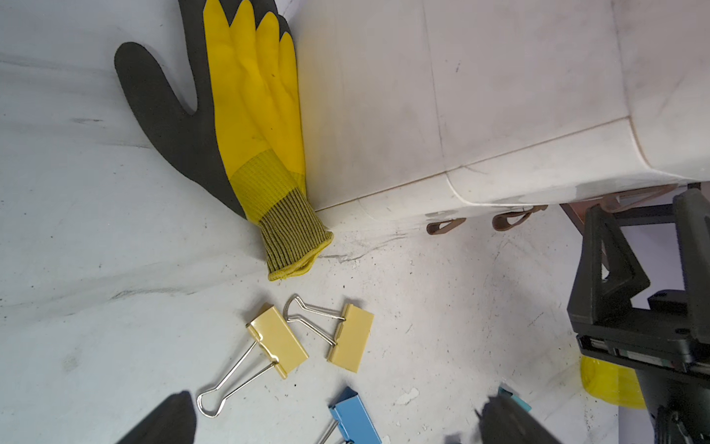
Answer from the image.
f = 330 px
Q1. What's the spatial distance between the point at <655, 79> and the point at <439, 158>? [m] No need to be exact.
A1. 0.09

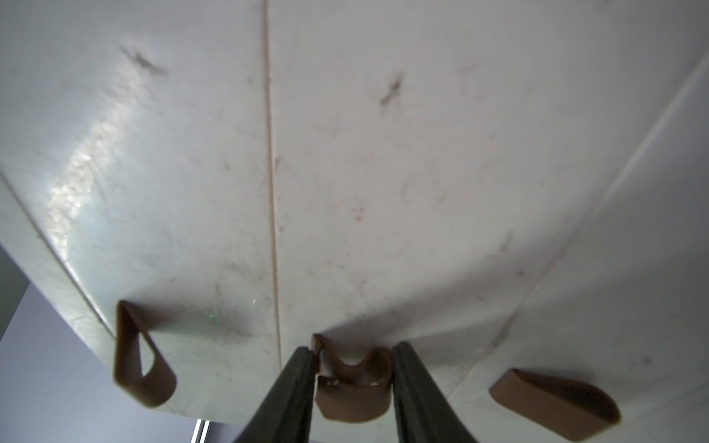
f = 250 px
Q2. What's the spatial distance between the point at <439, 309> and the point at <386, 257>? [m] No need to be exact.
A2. 0.03

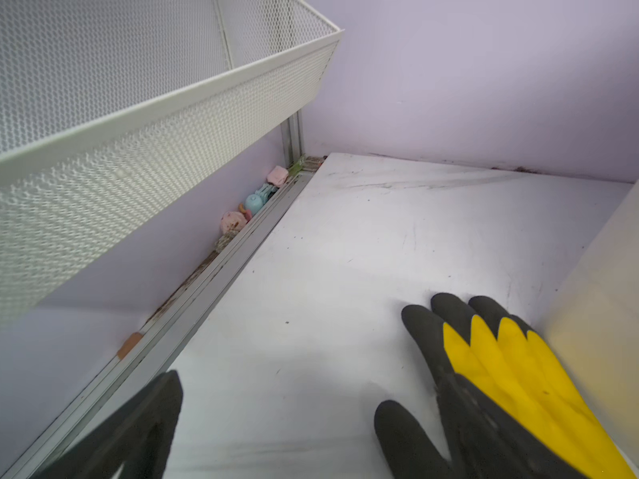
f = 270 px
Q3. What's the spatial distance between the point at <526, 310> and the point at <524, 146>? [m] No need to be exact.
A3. 0.27

